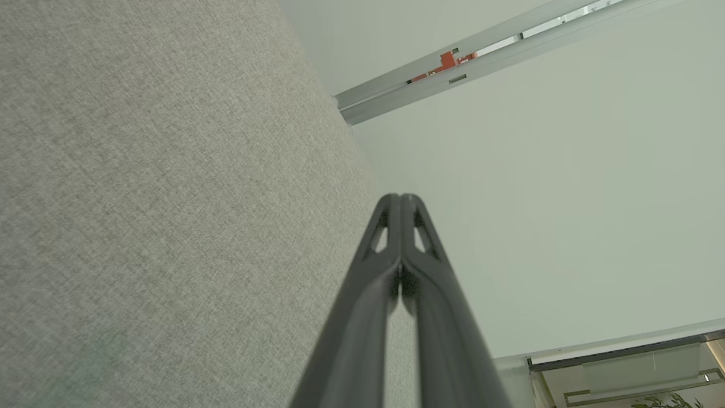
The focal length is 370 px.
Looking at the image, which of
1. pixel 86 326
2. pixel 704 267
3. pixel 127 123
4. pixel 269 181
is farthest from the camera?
pixel 704 267

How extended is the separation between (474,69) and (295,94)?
458mm

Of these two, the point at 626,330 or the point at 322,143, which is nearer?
the point at 322,143

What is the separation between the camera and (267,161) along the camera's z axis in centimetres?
25.7

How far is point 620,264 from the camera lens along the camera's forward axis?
865 millimetres

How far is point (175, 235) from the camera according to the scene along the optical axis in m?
0.181

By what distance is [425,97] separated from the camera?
70.6 cm

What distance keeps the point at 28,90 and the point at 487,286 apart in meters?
0.997

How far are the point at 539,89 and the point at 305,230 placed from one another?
588 mm

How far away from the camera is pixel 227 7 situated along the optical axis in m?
0.269

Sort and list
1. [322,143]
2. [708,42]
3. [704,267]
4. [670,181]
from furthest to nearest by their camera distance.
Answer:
[704,267] → [670,181] → [708,42] → [322,143]

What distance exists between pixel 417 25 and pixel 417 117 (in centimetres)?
17.6

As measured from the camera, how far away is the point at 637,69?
1.978 feet

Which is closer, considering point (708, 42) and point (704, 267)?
point (708, 42)

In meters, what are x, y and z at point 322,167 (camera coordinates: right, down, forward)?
(-0.035, -0.033, 0.324)

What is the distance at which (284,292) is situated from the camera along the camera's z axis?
235mm

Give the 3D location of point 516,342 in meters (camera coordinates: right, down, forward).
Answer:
(0.472, 0.425, 1.101)

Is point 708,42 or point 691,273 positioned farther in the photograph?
point 691,273

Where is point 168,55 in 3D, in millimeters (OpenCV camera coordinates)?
(-109, -83, 205)

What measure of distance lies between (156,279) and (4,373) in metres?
0.058

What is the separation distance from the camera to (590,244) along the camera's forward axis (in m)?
0.843

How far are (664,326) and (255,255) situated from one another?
1205mm

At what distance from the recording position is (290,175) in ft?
0.909
